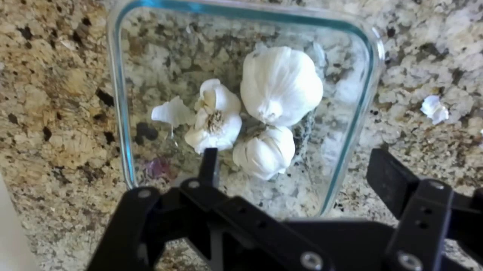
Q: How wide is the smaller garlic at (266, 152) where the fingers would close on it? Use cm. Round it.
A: 5 centimetres.
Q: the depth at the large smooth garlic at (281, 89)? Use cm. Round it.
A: 19 centimetres.
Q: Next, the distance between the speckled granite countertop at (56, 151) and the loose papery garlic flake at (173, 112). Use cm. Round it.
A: 15 centimetres.
